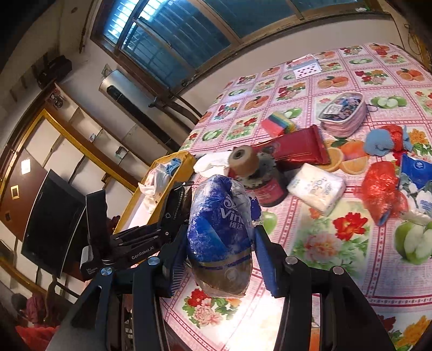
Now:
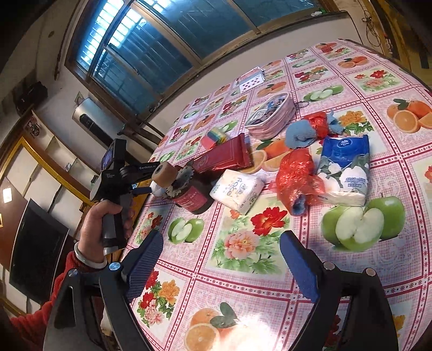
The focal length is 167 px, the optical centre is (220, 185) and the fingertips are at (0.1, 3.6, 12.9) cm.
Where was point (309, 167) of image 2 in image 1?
[395, 183]
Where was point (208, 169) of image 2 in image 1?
[282, 159]
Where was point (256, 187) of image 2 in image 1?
[341, 189]
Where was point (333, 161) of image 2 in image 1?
[412, 181]
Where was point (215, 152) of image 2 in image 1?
[287, 142]
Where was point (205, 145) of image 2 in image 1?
[268, 130]
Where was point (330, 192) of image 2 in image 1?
[409, 211]
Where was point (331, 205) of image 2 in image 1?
[403, 220]
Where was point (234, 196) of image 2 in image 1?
[320, 196]
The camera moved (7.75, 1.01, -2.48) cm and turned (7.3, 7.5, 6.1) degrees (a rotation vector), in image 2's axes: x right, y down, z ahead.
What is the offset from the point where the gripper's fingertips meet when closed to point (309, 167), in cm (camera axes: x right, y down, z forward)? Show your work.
In image 1: (395, 183)
Lens distortion: too large to triangulate
Depth ≈ 14.2 cm
Right of the camera ≈ 8.4 cm
Down from the camera ≈ -1.8 cm
Offset = (right, down, depth) - fingertips = (8.4, -1.8, 14.2) - (0.1, 3.6, 12.9) = (8.3, -5.4, 1.3) cm
Between the fingers? no
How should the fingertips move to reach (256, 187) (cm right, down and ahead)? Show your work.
In image 1: (341, 189)
Lens distortion: too large to triangulate
Depth ≈ 19.9 cm
Right of the camera = (x - centre x) * depth / focal length = (256 - 220) * 19.9 / 167 = 4.3 cm
Down from the camera = (y - centre y) * depth / focal length = (187 - 185) * 19.9 / 167 = 0.2 cm
Offset = (right, down, depth) - fingertips = (4.3, 0.2, 19.9) - (0.1, 3.6, 12.9) = (4.2, -3.4, 7.0) cm
Between the fingers? no
